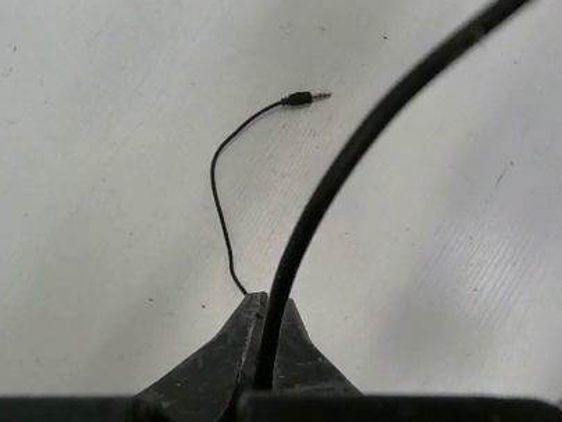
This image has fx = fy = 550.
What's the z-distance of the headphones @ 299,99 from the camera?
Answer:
37.5 cm
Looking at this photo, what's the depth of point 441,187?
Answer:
36.4 cm
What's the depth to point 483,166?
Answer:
36.7 cm
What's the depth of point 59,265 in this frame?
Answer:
35.2 cm
